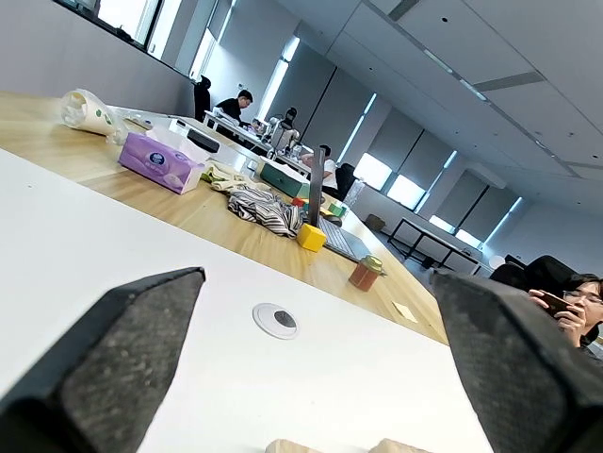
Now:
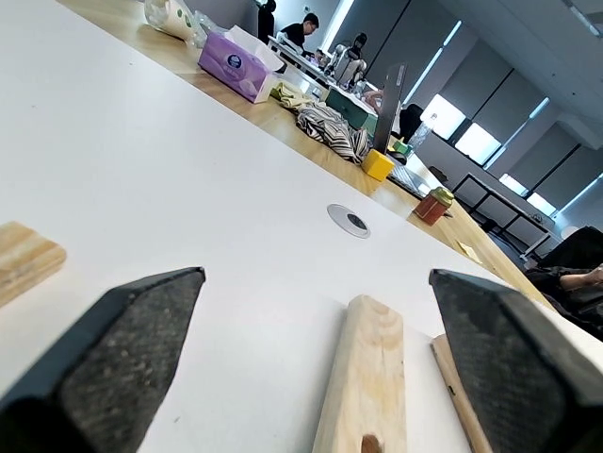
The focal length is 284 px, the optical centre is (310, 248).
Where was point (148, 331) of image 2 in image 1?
on the gripper
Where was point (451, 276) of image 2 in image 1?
on the gripper
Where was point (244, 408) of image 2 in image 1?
out of view
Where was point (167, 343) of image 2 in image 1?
on the gripper
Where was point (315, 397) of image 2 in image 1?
out of view
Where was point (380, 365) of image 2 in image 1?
out of view
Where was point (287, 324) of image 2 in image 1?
out of view
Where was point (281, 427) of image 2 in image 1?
out of view
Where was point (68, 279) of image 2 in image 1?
out of view
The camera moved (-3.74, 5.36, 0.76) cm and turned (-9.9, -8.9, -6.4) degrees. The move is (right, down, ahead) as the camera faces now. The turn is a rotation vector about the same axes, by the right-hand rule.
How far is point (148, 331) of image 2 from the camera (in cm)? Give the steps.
Same point in image 1: it moves with the camera, so can't triangulate
Depth by eye ≈ 6.7 cm
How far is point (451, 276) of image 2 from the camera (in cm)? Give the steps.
Same point in image 1: it moves with the camera, so can't triangulate
Depth by eye ≈ 8.4 cm
